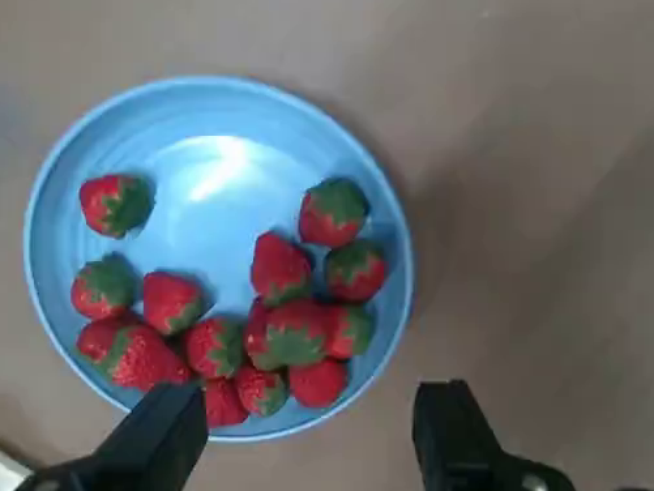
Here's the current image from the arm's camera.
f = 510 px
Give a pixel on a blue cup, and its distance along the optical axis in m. not found
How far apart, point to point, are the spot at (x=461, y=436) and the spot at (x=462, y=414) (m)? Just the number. 0.010
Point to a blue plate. (x=206, y=132)
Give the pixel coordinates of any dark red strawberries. (x=278, y=334)
